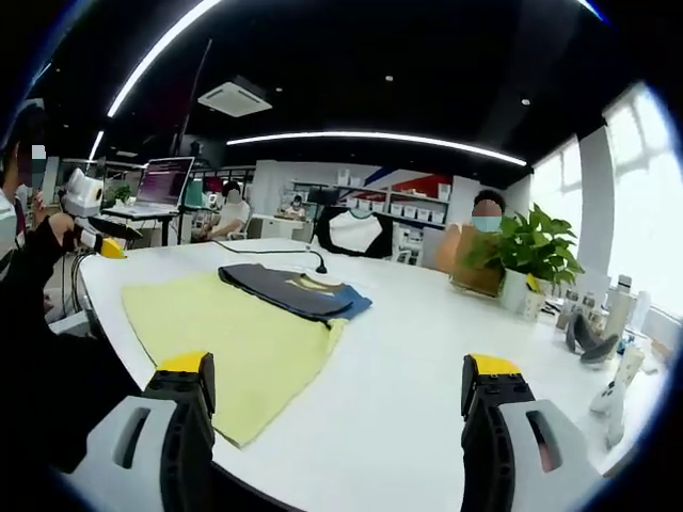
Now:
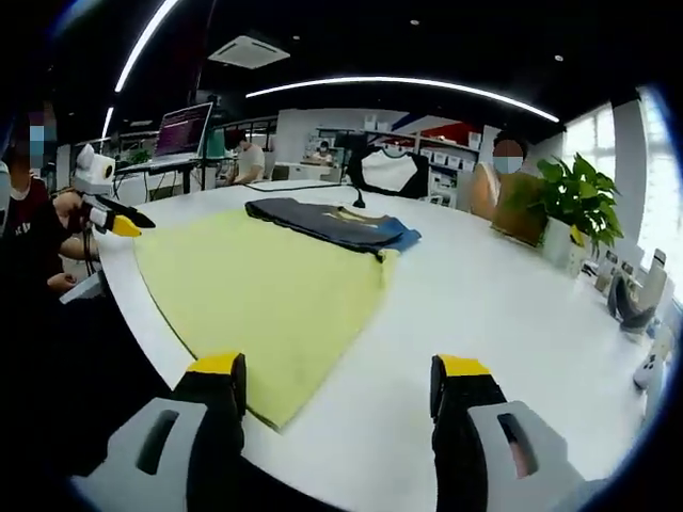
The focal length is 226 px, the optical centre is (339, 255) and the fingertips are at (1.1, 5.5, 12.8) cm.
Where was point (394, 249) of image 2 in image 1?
[343, 317]
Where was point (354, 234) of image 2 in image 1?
[311, 302]
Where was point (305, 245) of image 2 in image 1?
[266, 312]
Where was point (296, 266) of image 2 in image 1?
[258, 332]
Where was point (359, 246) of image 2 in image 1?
[311, 316]
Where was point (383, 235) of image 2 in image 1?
[336, 303]
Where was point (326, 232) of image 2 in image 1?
[285, 301]
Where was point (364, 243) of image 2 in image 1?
[316, 314]
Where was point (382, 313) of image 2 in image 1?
[325, 372]
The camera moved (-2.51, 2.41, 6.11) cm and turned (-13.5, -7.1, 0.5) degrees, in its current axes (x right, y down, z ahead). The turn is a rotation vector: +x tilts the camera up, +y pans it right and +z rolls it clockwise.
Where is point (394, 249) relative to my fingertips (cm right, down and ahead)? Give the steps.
Match in image 1: (343, 317)
Lens distortion: small
Without the rotation = (343, 317) rotated by (13.5, 7.1, -0.5) degrees = (371, 262)
Shift in x = 371 - 394 = -23 px
Pixels from centre = 371 - 339 = 32 px
Depth = (focal length * move right - pixels from centre * move ahead) / shift = (226 * (-2.51) - 32 * 6.11) / (-23) = (-567.26 - 195.52) / (-23) = -762.78 / (-23) = 33.2 cm
Right of the camera ~ 8.3 cm
Down from the camera ~ -0.9 cm
From the fingertips = (right, down, depth) - fingertips = (8.3, -0.9, 33.2) - (1.1, 5.5, 12.8) = (7.2, -6.4, 20.4) cm
Would the fingertips close on that exact spot? no
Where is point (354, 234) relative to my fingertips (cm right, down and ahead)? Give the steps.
Match in image 1: (311, 302)
Lens distortion: too large to triangulate
Depth ~ 36.6 cm
Right of the camera ~ 2.6 cm
Down from the camera ~ -3.4 cm
From the fingertips = (right, down, depth) - fingertips = (2.6, -3.4, 36.6) - (1.1, 5.5, 12.8) = (1.5, -8.9, 23.8) cm
Would the fingertips close on that exact spot? no
